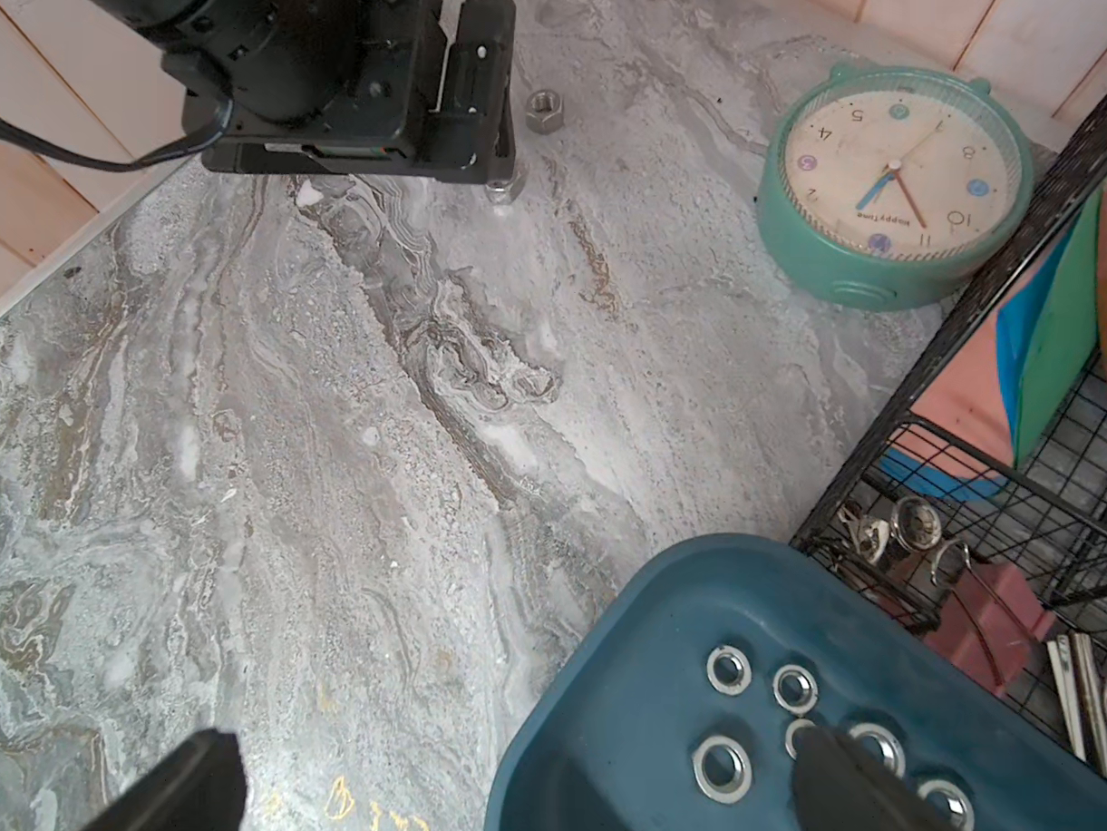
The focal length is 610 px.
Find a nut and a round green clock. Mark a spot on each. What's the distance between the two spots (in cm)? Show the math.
Nut: at (542, 105), depth ~ 41.5 cm
Round green clock: at (898, 169), depth ~ 31.9 cm
Difference in the image plane ~ 19.9 cm
Depth difference = 41.5 - 31.9 = 9.6 cm
Straight-line distance = sqrt(difference in the image plane**2 + depth difference**2) = sqrt(19.9**2 + 9.6**2) = 22.1 cm
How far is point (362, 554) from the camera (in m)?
0.324
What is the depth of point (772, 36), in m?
0.409
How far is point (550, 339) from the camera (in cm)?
35.3
